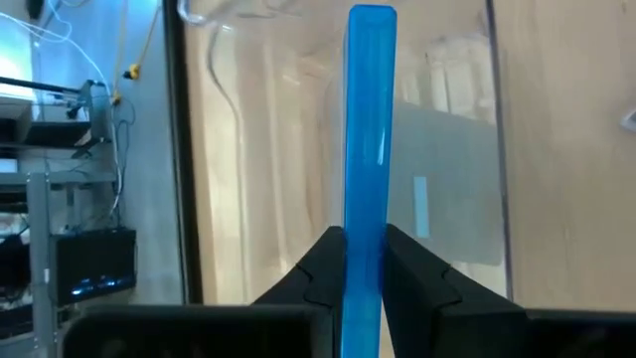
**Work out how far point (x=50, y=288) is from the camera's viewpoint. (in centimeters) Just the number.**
216.6

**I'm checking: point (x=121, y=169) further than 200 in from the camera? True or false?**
false

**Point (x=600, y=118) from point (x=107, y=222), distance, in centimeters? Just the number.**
313.7

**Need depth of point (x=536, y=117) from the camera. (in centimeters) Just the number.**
19.1

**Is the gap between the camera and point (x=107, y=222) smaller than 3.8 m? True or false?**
true

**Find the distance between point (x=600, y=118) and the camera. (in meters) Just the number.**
0.173

